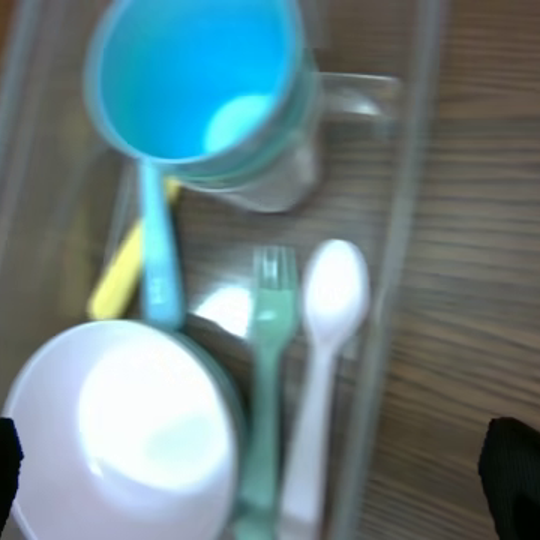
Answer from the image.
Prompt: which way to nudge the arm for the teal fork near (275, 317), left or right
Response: Right, that's it.

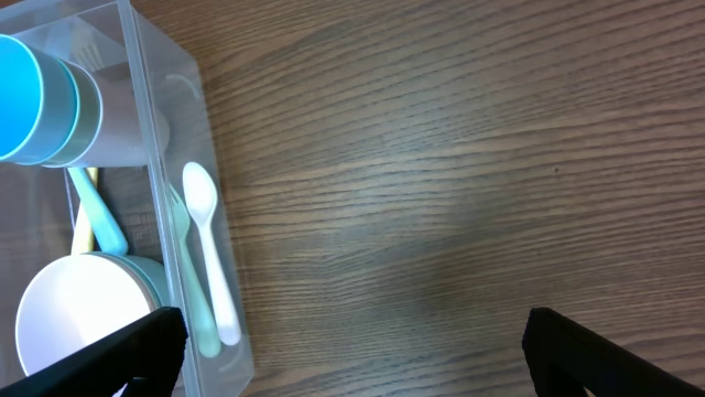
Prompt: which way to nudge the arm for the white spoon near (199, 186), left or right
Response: Left, that's it.

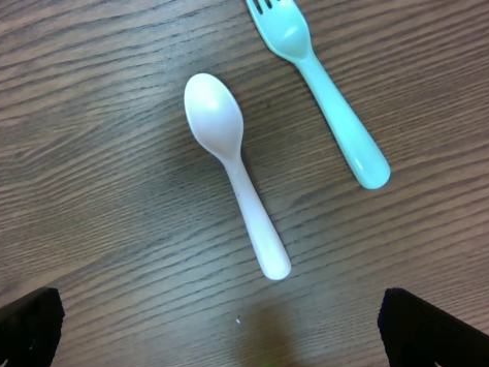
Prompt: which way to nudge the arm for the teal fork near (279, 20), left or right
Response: Right, that's it.

